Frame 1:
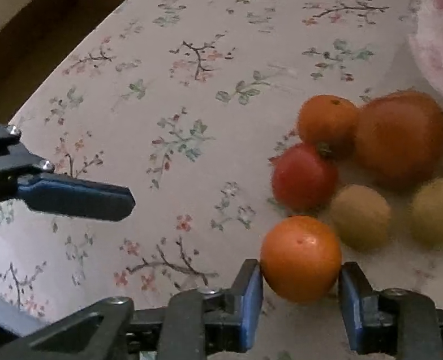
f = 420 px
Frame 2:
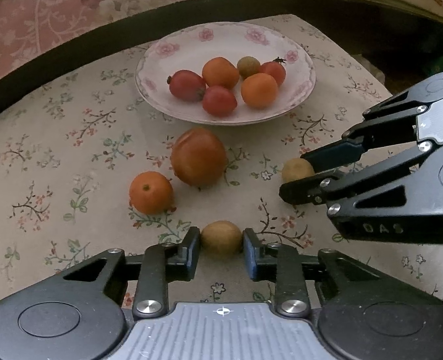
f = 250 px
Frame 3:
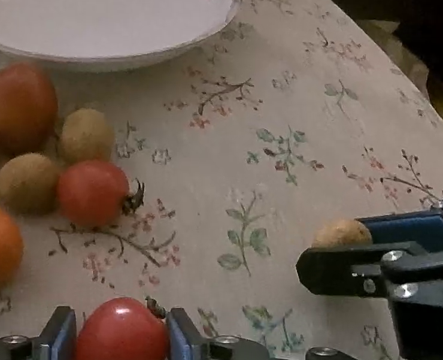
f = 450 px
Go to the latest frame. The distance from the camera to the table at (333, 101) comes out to 27.6 centimeters.
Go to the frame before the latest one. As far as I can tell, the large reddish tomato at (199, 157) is 16.9 centimeters from the camera.
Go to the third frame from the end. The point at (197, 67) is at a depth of 29.1 centimeters.
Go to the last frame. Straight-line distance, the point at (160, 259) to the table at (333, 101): 15.8 centimeters.
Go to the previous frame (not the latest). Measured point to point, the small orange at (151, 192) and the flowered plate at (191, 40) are 20.9 centimeters apart.
